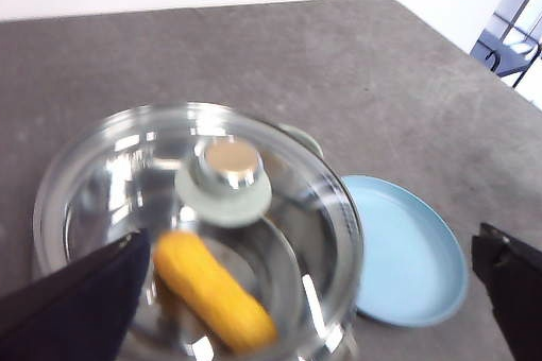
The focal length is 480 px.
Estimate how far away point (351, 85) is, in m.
0.828
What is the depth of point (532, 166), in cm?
81.1
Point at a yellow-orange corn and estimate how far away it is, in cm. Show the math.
Location: (213, 290)
Edges: (191, 311), (231, 275)
Span in pixels = sqrt((231 - 191)^2 + (311 - 275)^2) = 54 px
True span: about 4.2 cm
Distance = focal length * true span / span in pixels = 480 * 4.2 / 54 = 37.3 cm
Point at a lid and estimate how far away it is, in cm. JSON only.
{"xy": [286, 206], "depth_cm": 46.6}
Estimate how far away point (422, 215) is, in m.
0.622
